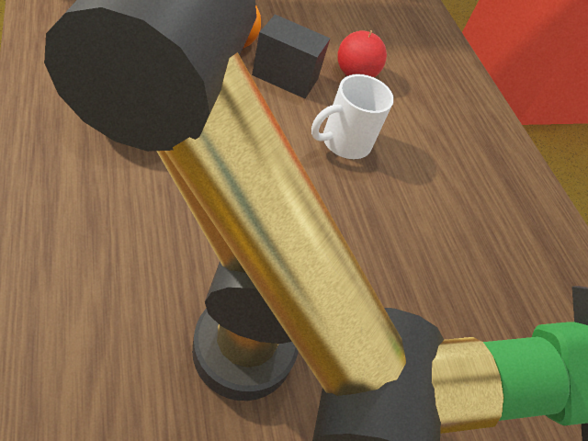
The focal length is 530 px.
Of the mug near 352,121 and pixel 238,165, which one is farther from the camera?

mug near 352,121

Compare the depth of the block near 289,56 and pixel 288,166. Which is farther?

block near 289,56

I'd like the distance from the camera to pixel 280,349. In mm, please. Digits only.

509

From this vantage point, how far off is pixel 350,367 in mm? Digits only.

309

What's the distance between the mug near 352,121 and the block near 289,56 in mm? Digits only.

145

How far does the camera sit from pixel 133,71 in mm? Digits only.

233

